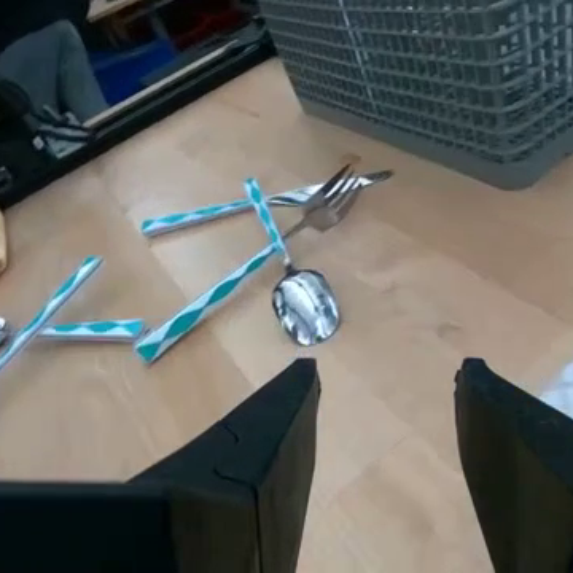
Operator: Shifting the gripper to the camera's right: is that moving closer to the blue-and-white handle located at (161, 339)?
Robot: No.
Operator: If the blue-and-white handle were removed, would the number of items to the left of the gripper, from the camera's view, go down?
Robot: Yes.
Operator: Scanning the photo from its left edge to its right, does the centre come before or after the basket located at (451, 77)?
Robot: Before.
